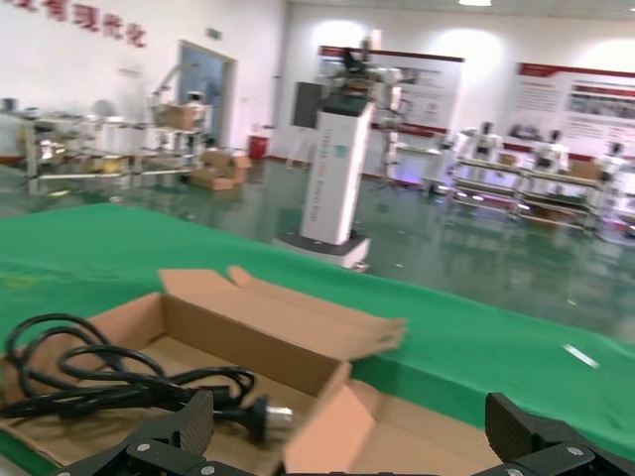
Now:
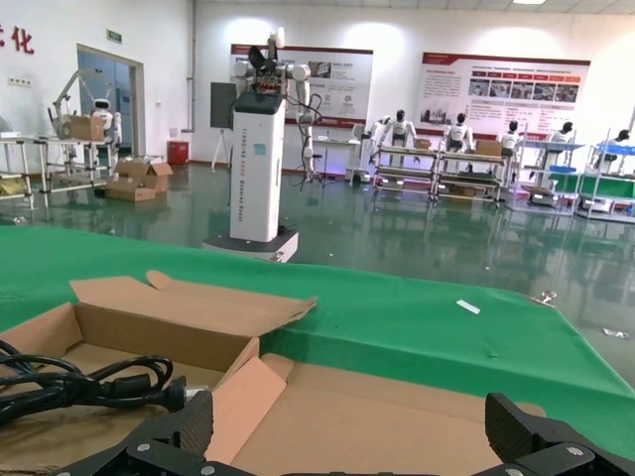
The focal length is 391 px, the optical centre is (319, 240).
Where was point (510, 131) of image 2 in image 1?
[611, 153]
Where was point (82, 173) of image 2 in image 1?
[171, 159]
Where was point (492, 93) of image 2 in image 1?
[595, 111]
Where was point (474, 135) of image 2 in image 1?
[568, 155]
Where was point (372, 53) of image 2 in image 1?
[463, 61]
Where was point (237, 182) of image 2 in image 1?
[314, 182]
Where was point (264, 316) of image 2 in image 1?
[349, 335]
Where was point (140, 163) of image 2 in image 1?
[222, 154]
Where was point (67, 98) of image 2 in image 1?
[168, 89]
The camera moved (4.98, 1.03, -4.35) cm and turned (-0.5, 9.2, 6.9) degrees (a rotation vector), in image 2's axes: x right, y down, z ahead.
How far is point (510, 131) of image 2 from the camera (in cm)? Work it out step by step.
In image 1: (611, 153)
Lens distortion: small
With the camera's turn undone = (611, 153) rotated by (0.5, -9.2, -6.9) degrees = (513, 130)
Disparity in x = 513 - 510 = 3 px, too small to triangulate
Estimated depth ≈ 591.5 cm
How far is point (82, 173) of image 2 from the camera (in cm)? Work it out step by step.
In image 1: (171, 159)
Lens distortion: small
With the camera's turn undone = (171, 159) rotated by (0.5, -9.2, -6.9) degrees = (84, 173)
Disparity in x = 84 - 82 = 2 px, too small to triangulate
Estimated depth ≈ 498.3 cm
